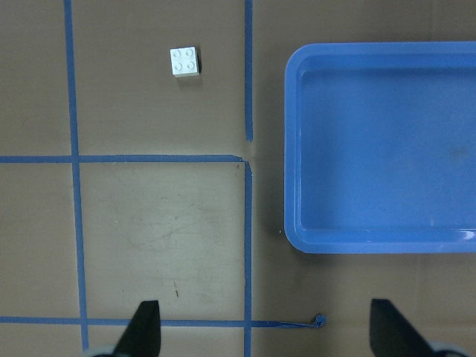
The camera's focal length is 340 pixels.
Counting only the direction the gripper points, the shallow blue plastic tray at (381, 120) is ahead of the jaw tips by 311 millimeters.
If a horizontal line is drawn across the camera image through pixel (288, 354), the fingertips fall above it.
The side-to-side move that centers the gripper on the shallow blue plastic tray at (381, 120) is 176 millimeters to the right.
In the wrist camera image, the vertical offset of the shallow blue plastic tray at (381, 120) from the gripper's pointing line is 104 millimeters up.
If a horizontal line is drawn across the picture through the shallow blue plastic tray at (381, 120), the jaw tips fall below it.
